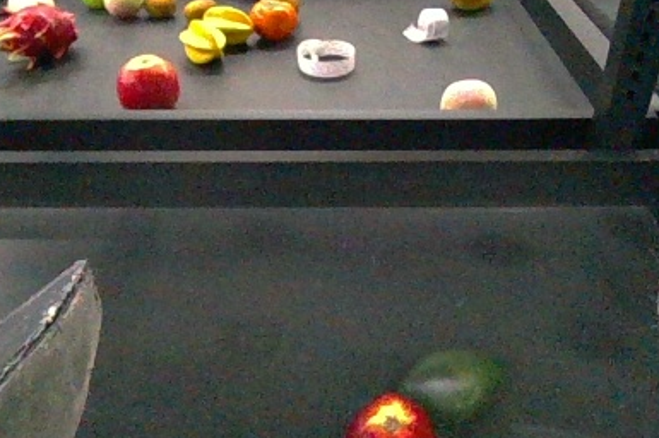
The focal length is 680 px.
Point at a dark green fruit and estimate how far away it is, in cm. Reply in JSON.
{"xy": [454, 382], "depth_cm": 57.5}
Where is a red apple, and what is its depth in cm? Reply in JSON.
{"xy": [146, 79], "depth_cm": 103.0}
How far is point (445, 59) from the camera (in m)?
1.205
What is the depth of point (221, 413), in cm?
60.7
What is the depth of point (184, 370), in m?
0.649
